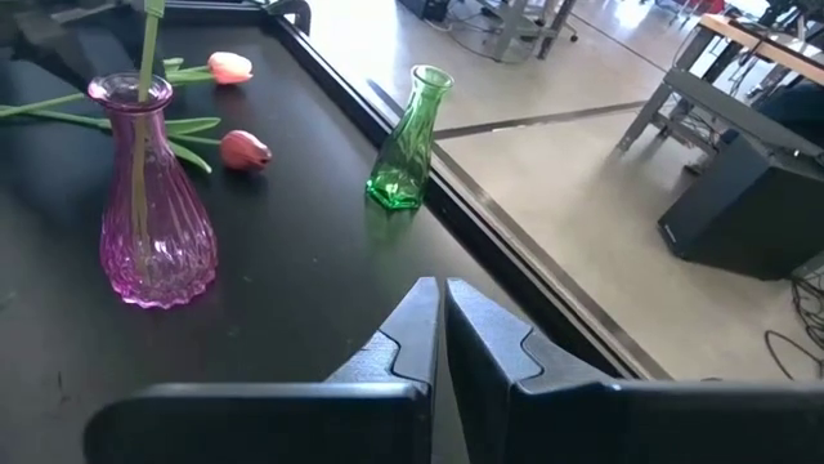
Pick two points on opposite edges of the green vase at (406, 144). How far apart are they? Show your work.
Real size: about 13.2 cm
Opposite edges: (390, 208), (427, 65)
Size in pixels = sqrt((427 - 390)^2 + (208 - 65)^2) = 148 px
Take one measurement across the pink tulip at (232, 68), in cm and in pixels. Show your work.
Real size: about 4.5 cm
Opposite edges: (209, 68), (251, 68)
Size in pixels = 251 - 209 = 42 px
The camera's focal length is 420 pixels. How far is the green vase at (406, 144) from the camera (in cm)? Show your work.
Distance from the camera = focal length * real size / size in pixels = 420 * 13.2 / 148 = 37.5 cm
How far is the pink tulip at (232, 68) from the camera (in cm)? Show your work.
Distance from the camera = focal length * real size / size in pixels = 420 * 4.5 / 42 = 45.0 cm
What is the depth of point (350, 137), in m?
0.471
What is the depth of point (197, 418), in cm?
3.2
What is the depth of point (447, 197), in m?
0.416
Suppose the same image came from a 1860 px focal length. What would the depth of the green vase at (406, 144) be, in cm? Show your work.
Distance from the camera = focal length * real size / size in pixels = 1860 * 13.2 / 148 = 165.9 cm
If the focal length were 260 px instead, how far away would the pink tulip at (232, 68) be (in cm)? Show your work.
Distance from the camera = focal length * real size / size in pixels = 260 * 4.5 / 42 = 27.9 cm
